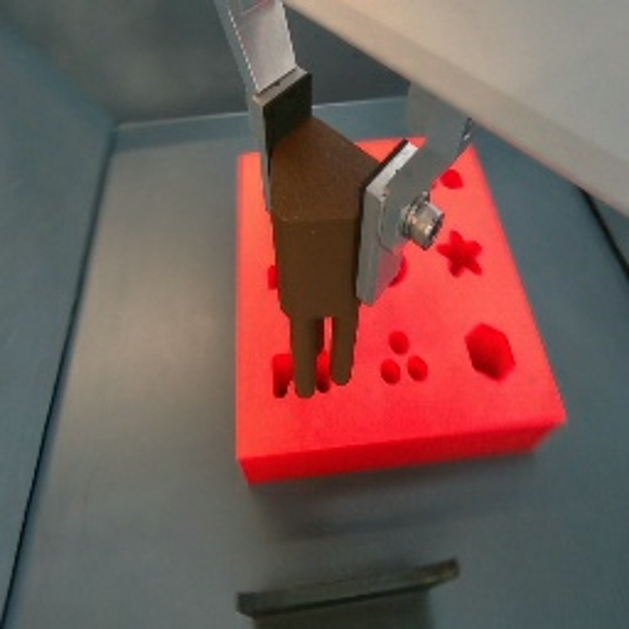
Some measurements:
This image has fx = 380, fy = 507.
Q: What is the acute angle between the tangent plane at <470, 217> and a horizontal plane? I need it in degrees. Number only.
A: 0
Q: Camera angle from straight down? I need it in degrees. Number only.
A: 33
